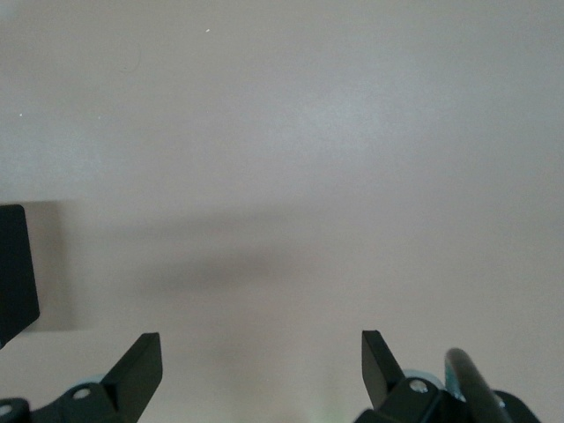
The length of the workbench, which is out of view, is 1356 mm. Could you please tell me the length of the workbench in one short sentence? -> The workbench is 1356 mm long.
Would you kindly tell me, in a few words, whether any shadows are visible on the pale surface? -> Yes, there are shadows.
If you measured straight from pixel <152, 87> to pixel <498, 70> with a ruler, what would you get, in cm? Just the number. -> 58.9
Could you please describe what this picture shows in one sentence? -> Two dark gripper fingers reach in from the bottom in front of a plain, pale grey surface, with part of a black object at the left edge.
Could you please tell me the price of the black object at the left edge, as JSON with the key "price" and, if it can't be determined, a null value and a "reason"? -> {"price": null, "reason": "The price can't be told from the photo."}
